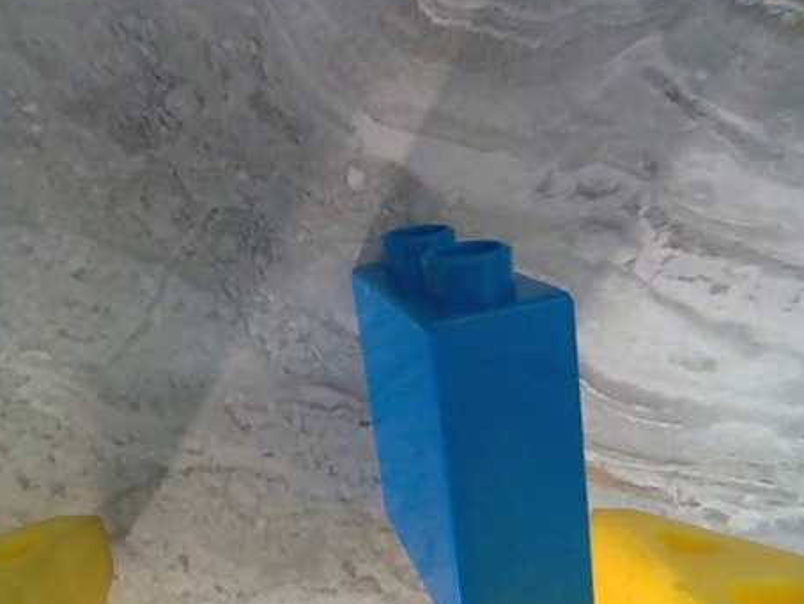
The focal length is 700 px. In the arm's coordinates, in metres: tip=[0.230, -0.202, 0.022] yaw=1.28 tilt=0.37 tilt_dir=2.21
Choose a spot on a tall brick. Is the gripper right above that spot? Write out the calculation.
Tall brick: pixel (475, 457)
Spot straight below the gripper: (329, 521)
Gap right in the picture ≈ 0.008 m
Gap up in the picture ≈ 0.021 m
Picture right, in the arm's axes = (cos(yaw), sin(yaw)) = (cos(1.28), sin(1.28)) = (0.287, 0.958)
Picture up, in the arm's axes = (-sin(yaw), cos(yaw)) = (-0.958, 0.287)
Move = gap right × picture right + gap up × picture up = 0.008 × (0.287, 0.958) + 0.021 × (-0.958, 0.287) = (-0.018, 0.014) m
Goal = tip + move = (0.230, -0.202) + (-0.018, 0.014) = (0.212, -0.188) m
Distance to move = √((-0.018)² + 0.014²) = 0.023 m
Lined up (within 0.02 m)? 0.023 ≥ 0.02, so no
